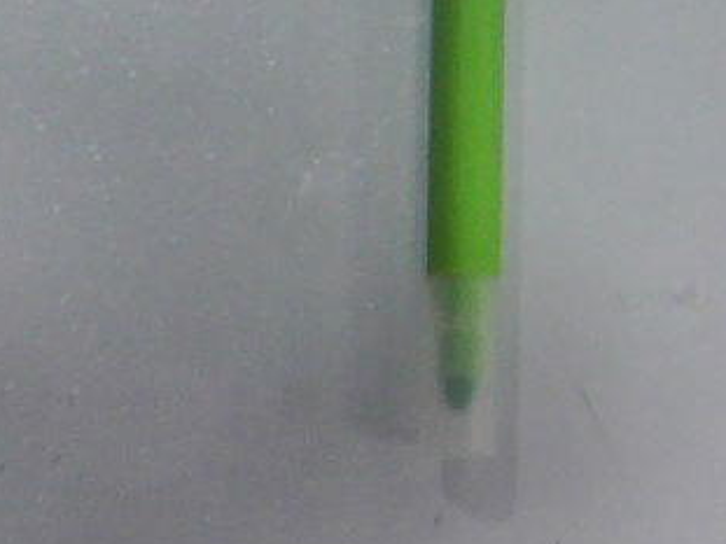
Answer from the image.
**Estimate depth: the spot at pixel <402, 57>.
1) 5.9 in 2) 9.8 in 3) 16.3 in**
2) 9.8 in

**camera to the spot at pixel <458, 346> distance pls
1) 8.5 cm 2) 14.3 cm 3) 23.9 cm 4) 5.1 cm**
3) 23.9 cm

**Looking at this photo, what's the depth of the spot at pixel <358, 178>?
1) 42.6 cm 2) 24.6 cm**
2) 24.6 cm

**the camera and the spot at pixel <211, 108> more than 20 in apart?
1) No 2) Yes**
1) No

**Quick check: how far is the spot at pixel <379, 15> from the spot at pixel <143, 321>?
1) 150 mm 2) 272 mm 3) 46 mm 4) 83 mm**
4) 83 mm

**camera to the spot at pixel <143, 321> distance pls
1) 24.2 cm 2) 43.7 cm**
1) 24.2 cm

